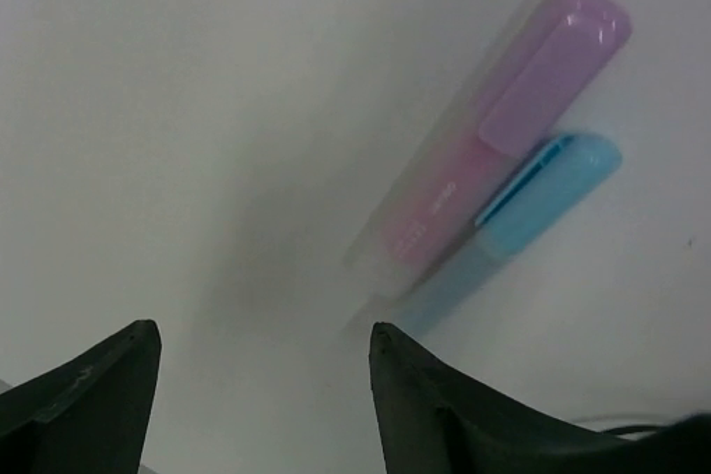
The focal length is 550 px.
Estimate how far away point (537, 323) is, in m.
0.21
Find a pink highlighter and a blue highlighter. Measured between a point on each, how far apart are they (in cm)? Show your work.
Pink highlighter: pixel (576, 28), depth ≈ 14.6 cm
Blue highlighter: pixel (573, 164), depth ≈ 16.0 cm
Difference in the image plane ≈ 3.5 cm
Depth difference = 16.0 - 14.6 = 1.4 cm
Total distance = √(difference in the image plane² + depth difference²) = √(3.5² + 1.4²) = 3.8 cm
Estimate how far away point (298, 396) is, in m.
0.28
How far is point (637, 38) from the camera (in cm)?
14.6
